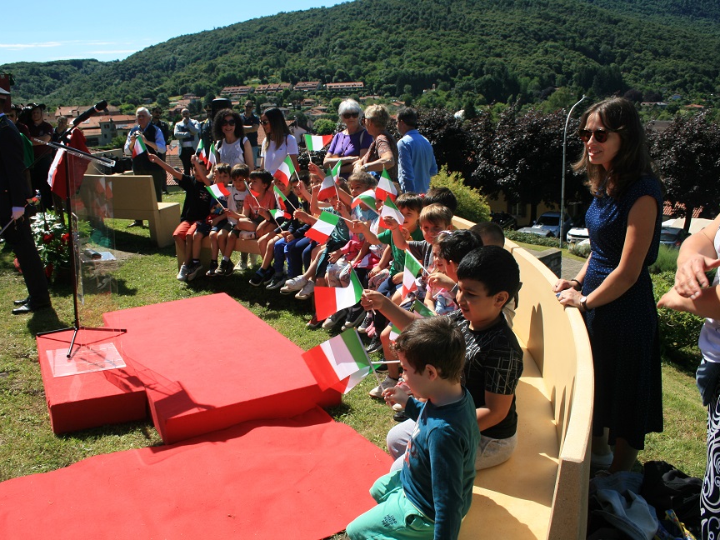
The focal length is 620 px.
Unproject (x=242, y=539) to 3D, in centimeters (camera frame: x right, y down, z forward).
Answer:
(-58, 132, 305)

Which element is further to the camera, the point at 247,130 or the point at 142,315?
the point at 247,130

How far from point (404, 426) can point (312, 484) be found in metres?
0.72

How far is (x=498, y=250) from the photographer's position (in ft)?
9.44

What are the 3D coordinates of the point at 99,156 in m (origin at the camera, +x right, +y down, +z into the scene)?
(-2.12, -0.93, 5.08)

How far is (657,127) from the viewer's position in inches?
1984

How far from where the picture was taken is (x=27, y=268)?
6.69m

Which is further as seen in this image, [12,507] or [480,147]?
[480,147]

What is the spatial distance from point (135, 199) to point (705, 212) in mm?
38331

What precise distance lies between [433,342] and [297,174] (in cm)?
560

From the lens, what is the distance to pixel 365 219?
238 inches

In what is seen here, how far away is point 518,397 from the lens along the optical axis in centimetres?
364

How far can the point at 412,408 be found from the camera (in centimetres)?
259

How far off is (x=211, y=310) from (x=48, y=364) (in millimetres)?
1642

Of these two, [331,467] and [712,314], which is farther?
[331,467]

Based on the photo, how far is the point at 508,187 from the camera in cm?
3998

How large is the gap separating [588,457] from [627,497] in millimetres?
990

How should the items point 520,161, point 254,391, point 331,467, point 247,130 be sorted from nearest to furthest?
point 331,467 < point 254,391 < point 247,130 < point 520,161

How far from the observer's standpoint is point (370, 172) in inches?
253

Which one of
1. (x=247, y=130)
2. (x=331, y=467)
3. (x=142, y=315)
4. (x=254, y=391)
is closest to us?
(x=331, y=467)

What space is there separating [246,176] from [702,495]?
20.3 feet

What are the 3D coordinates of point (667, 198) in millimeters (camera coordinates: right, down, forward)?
(19146, -4431, 38868)

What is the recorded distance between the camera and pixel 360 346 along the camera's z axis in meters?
3.33
